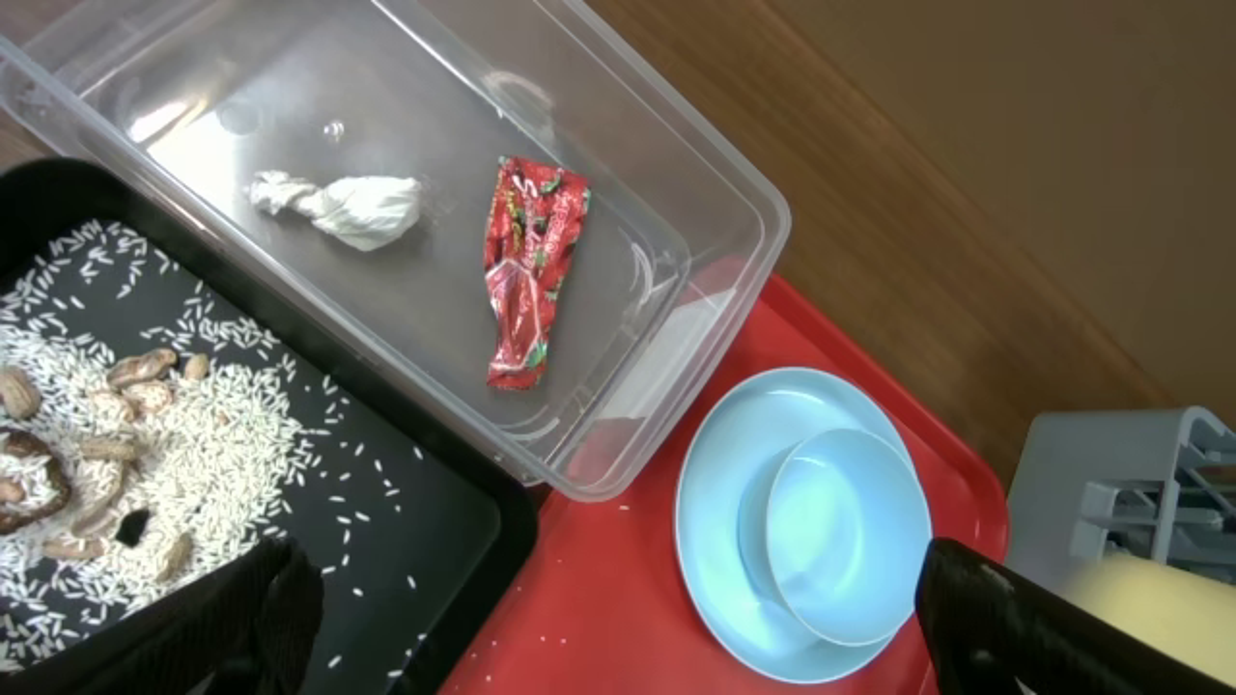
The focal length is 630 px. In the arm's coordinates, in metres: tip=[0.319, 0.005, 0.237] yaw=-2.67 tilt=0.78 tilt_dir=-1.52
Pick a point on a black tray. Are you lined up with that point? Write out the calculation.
Black tray: at (456, 539)
Going straight down, the gripper lands at: (434, 521)
Gap right in the picture ≈ 0.012 m
Gap up in the picture ≈ -0.008 m
Picture right, in the arm's axes = (cos(yaw), sin(yaw)) = (cos(-2.67), sin(-2.67)) = (-0.891, -0.454)
Picture up, in the arm's axes = (-sin(yaw), cos(yaw)) = (0.454, -0.891)
Move = gap right × picture right + gap up × picture up = 0.012 × (-0.891, -0.454) + (-0.008) × (0.454, -0.891) = (-0.014, 0.002) m
New position = tip + move = (0.319, 0.005) + (-0.014, 0.002) = (0.305, 0.007) m
Distance to move = √((-0.014)² + 0.002²) = 0.014 m
Lined up (within 0.02 m)? 0.014 < 0.02, so yes
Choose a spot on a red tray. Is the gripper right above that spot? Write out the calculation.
Red tray: at (593, 628)
Going straight down, the gripper lands at: (434, 521)
Gap right in the picture ≈ 0.088 m
Gap up in the picture ≈ -0.055 m
Picture right, in the arm's axes = (cos(yaw), sin(yaw)) = (cos(-2.67), sin(-2.67)) = (-0.891, -0.454)
Picture up, in the arm's axes = (-sin(yaw), cos(yaw)) = (0.454, -0.891)
Move = gap right × picture right + gap up × picture up = 0.088 × (-0.891, -0.454) + (-0.055) × (0.454, -0.891) = (-0.103, 0.009) m
New position = tip + move = (0.319, 0.005) + (-0.103, 0.009) = (0.216, 0.014) m
Distance to move = √((-0.103)² + 0.009²) = 0.103 m
Lined up (within 0.02 m)? 0.103 ≥ 0.02, so no
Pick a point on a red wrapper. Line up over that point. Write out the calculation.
Red wrapper: at (537, 209)
Going straight down, the gripper lands at: (434, 521)
Gap right in the picture ≈ 0.043 m
Gap up in the picture ≈ 0.174 m
Picture right, in the arm's axes = (cos(yaw), sin(yaw)) = (cos(-2.67), sin(-2.67)) = (-0.891, -0.454)
Picture up, in the arm's axes = (-sin(yaw), cos(yaw)) = (0.454, -0.891)
Move = gap right × picture right + gap up × picture up = 0.043 × (-0.891, -0.454) + 0.174 × (0.454, -0.891) = (0.041, -0.175) m
New position = tip + move = (0.319, 0.005) + (0.041, -0.175) = (0.360, -0.170) m
Distance to move = √(0.041² + (-0.175)²) = 0.180 m
Lined up to begin with (within 0.02 m)? 0.180 ≥ 0.02, so no
